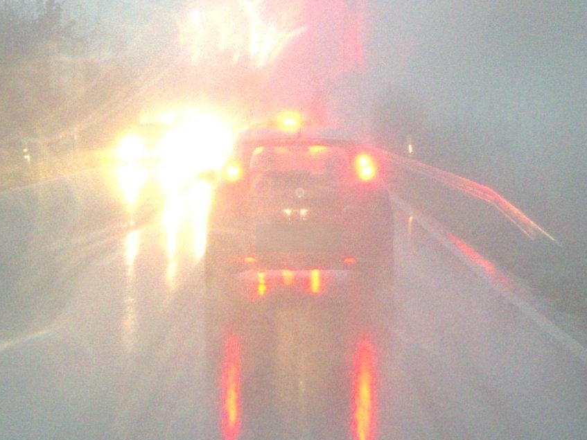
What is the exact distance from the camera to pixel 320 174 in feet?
64.7

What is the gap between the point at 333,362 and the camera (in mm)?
19628

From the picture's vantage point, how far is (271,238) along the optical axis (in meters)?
19.7

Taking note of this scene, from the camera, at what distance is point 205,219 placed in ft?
64.5

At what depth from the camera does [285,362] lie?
771 inches

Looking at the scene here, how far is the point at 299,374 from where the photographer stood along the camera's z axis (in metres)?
19.7

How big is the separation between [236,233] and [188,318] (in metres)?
0.80

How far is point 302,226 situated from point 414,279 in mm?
1032

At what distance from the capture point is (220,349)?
19.6 metres

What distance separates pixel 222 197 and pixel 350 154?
3.69 ft

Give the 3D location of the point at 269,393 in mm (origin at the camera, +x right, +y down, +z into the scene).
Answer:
(-194, 1421, 19593)

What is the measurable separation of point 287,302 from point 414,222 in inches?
48.5

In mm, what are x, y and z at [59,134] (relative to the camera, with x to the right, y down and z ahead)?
(-5766, -2093, 58637)

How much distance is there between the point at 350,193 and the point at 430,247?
0.79 metres

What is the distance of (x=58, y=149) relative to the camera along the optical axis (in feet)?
192

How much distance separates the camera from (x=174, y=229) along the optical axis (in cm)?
1959

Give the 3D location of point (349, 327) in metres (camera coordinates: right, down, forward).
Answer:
(0.47, 0.88, 19.59)

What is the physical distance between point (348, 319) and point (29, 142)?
39619mm
